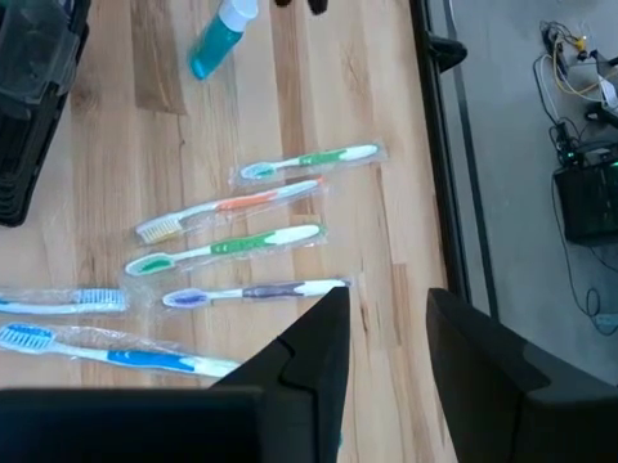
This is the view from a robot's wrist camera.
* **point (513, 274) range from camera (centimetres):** 219.4
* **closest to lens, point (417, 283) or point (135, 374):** point (135, 374)
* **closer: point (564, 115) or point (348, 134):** point (348, 134)
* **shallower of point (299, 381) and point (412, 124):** point (299, 381)
